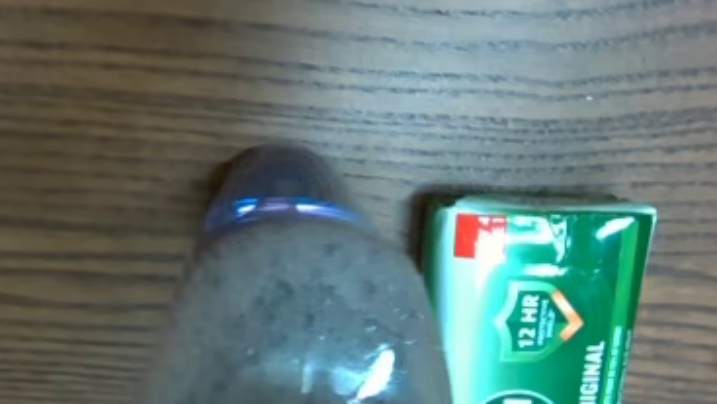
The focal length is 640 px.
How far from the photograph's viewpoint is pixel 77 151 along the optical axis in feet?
0.552

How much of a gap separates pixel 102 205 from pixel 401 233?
0.085 meters

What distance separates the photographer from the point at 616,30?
18.0cm

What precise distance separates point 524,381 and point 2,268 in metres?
0.146

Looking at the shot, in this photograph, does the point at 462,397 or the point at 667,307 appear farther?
the point at 667,307

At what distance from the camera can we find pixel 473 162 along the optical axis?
7.19 inches

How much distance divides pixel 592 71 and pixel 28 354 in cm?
18.0

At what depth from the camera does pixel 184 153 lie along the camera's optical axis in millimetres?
172

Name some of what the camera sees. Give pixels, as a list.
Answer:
- clear bottle (284, 328)

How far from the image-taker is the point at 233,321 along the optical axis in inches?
3.52

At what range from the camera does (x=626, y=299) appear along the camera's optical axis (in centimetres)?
16.6

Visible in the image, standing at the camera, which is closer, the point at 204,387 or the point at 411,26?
the point at 204,387

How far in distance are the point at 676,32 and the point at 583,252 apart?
0.069 meters

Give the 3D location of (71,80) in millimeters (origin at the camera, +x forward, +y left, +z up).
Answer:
(165, 77, 33)

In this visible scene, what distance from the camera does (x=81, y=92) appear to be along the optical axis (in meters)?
0.166

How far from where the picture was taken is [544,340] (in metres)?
0.165

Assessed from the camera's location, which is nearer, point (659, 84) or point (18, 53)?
point (18, 53)

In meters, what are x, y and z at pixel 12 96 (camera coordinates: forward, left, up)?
(0.164, 0.093, 0.029)
